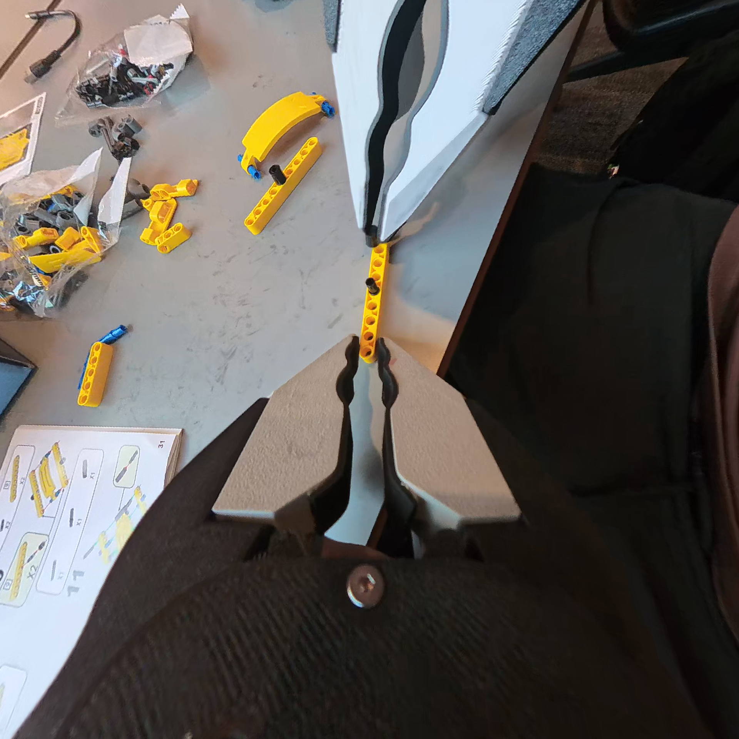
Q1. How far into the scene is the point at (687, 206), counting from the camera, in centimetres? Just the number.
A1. 21.4

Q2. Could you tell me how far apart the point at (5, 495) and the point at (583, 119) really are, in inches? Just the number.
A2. 54.9

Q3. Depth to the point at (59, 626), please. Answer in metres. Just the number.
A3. 0.149

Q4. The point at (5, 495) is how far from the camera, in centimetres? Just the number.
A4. 18.4

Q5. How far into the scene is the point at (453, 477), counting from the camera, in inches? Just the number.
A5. 2.8

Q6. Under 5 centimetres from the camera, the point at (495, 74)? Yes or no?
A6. no

